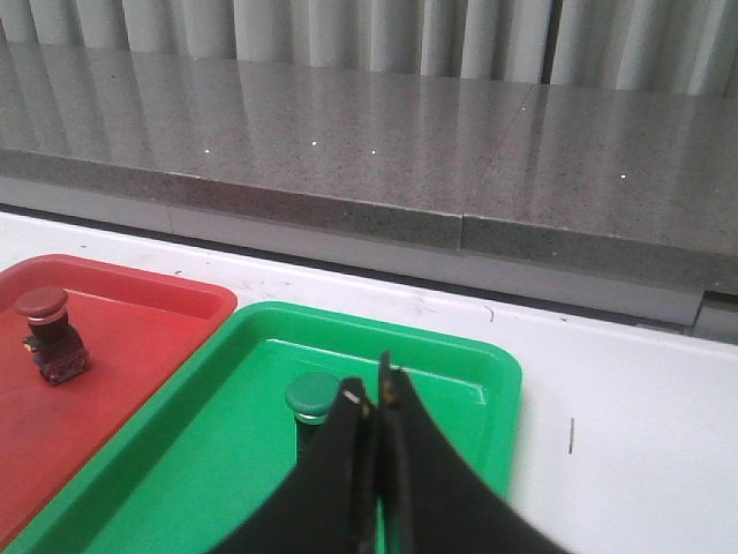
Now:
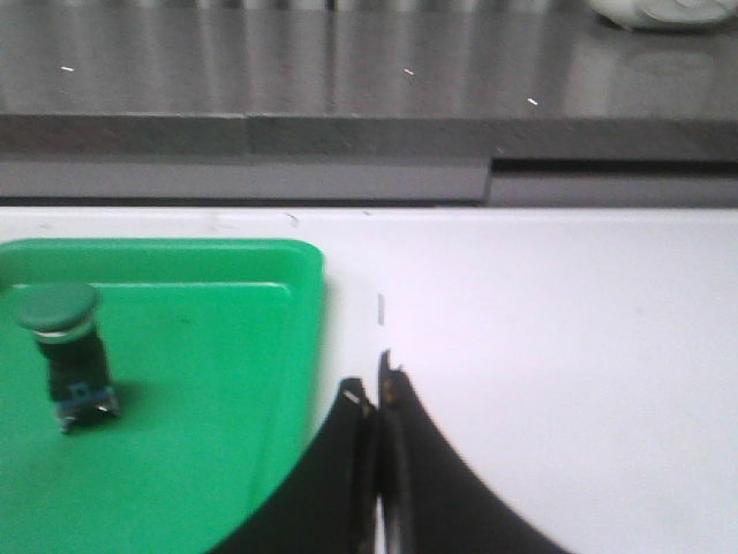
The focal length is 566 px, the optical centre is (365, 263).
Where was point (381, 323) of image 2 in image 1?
[570, 451]
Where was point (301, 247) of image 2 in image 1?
[501, 355]
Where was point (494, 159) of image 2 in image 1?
[707, 291]
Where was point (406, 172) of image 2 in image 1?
[609, 285]
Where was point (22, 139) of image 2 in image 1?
[278, 210]
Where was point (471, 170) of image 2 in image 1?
[680, 296]
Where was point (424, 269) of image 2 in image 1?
[618, 394]
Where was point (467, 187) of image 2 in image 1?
[672, 309]
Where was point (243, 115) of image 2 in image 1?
[460, 215]
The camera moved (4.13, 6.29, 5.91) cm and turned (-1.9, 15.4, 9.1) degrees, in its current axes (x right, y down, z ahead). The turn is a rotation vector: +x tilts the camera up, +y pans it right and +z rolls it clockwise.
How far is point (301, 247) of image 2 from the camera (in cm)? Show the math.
Same point in image 1: (501, 355)
Lens distortion: small
With the camera's turn undone = (501, 355) rotated by (1.9, -15.4, -9.1) degrees = (358, 323)
Shift in y = 323 - 247 = 76 px
Pixels from centre = 323 - 263 = 60 px
Depth = (focal length · move down - pixels from centre · move ahead) / shift = (566 · 6.29 - 60 · 5.91) / 76 = (3560.14 - 354.6) / 76 = 3205.54 / 76 = 42.2 cm
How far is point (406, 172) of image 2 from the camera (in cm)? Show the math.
Same point in image 1: (609, 285)
Lens distortion: small
With the camera's turn undone = (609, 285) rotated by (1.9, -15.4, -9.1) degrees = (443, 241)
Shift in y = 241 - 172 = 69 px
Pixels from centre = 241 - 263 = -22 px
Depth = (focal length · move down - pixels from centre · move ahead) / shift = (566 · 6.29 - (-22) · 5.91) / 69 = (3560.14 - (-130.02)) / 69 = 3690.16 / 69 = 53.5 cm
